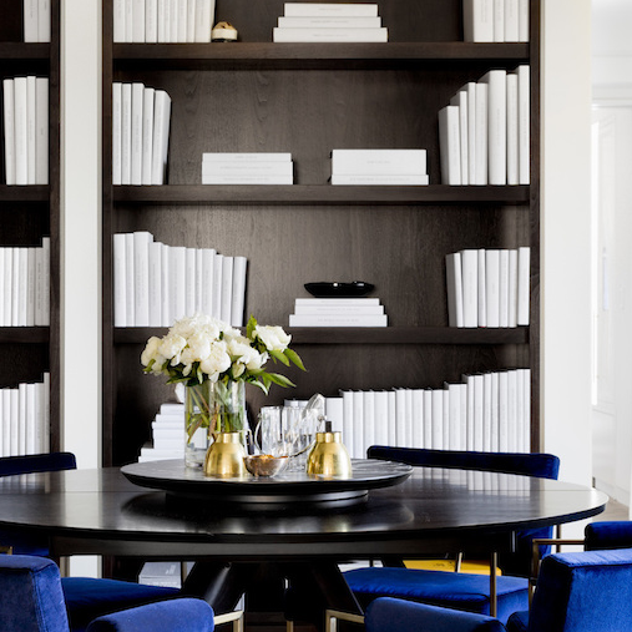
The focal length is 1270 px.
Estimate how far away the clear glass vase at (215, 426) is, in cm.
302.1
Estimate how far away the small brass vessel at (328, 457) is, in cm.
290.6
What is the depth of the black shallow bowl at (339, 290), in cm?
445.3
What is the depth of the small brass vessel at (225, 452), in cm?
287.9
